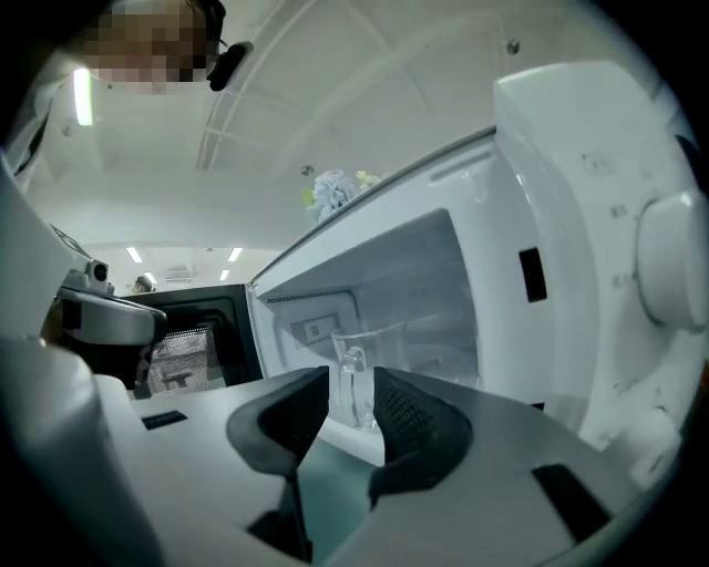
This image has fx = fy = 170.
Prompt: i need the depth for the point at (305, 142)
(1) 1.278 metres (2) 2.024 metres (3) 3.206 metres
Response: (2) 2.024 metres

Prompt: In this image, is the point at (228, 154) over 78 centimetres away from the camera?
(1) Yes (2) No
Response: (1) Yes

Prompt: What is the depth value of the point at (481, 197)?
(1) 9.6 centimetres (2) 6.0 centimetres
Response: (2) 6.0 centimetres

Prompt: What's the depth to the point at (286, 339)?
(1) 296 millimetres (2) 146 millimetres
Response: (1) 296 millimetres

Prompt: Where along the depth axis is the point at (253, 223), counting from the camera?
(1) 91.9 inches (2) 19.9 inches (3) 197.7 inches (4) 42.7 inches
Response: (1) 91.9 inches

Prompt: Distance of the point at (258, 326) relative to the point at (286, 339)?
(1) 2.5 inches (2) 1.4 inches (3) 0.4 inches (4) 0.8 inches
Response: (1) 2.5 inches

